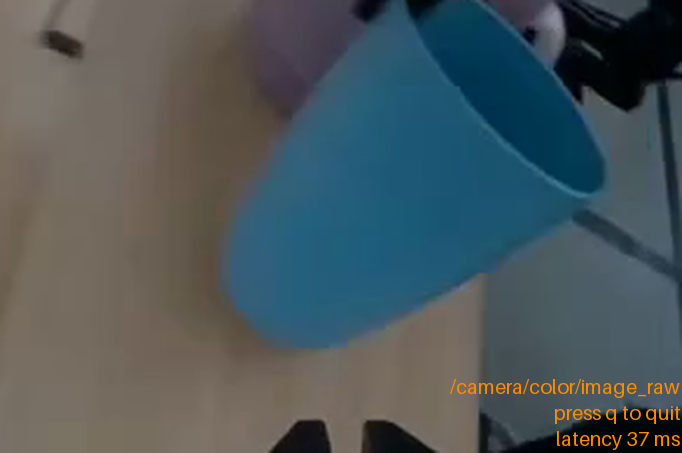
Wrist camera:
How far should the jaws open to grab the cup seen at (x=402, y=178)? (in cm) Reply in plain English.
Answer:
That'd be about 7.1 cm.
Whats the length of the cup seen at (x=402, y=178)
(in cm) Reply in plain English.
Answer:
Around 12.7 cm long.
